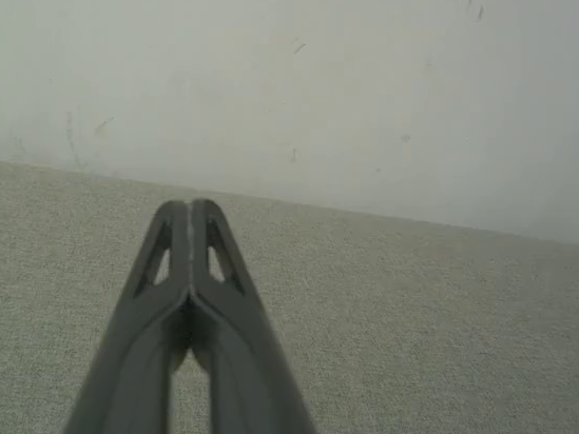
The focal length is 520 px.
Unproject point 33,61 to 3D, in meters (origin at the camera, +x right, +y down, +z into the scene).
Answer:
(-0.274, -0.165, 0.513)

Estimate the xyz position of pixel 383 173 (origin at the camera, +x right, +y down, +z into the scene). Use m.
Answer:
(0.112, -0.055, 0.665)

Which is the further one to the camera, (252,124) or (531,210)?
(531,210)

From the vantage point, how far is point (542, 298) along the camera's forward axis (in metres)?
0.46

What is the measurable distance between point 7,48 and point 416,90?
0.45m

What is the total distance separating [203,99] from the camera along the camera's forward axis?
0.57m

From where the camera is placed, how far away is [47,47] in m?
0.51

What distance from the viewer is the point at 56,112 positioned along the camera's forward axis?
0.55 meters

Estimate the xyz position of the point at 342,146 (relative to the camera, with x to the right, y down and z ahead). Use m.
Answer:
(0.061, -0.084, 0.636)

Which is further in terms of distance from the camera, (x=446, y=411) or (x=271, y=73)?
(x=271, y=73)

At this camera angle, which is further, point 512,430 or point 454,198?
point 454,198

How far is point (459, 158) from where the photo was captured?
671 mm

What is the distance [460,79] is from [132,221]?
1.338 ft

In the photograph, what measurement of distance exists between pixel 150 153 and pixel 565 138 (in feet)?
1.64

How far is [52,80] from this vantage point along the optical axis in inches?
20.83

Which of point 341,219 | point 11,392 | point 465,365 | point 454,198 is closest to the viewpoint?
point 11,392

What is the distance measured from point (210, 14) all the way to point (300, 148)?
192mm

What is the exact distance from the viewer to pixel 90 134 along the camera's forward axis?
1.880 ft

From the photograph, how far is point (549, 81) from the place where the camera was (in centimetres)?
62.9

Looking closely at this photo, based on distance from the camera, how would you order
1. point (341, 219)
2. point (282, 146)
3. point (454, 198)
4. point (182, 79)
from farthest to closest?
1. point (454, 198)
2. point (282, 146)
3. point (182, 79)
4. point (341, 219)

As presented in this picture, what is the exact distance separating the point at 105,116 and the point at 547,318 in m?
0.46

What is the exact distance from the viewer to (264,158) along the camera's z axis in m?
0.63

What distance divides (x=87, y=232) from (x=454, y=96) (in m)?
0.44
